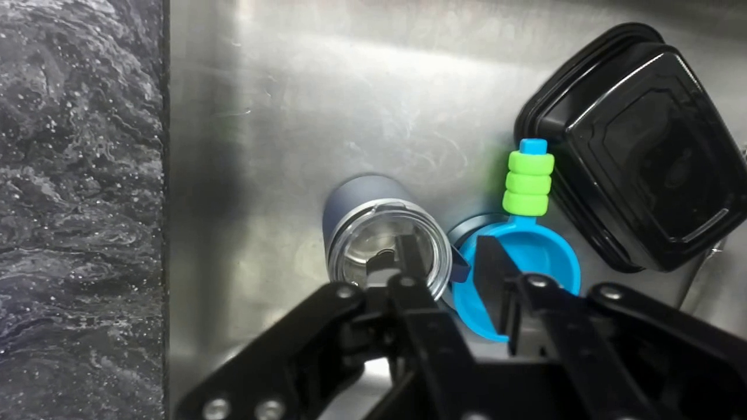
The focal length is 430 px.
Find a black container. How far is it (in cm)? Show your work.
Location: (649, 175)
Opposite edges: (572, 58), (700, 251)
Size in pixels = √((700 − 572)² + (251 − 58)²) = 232 px
Actual size ≈ 21.4 cm
Depth = focal length × actual size / size in pixels = 430 × 21.4 / 232 = 39.7 cm
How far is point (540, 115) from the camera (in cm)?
37.3
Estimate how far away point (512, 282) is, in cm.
13.5
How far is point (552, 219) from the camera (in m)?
0.419
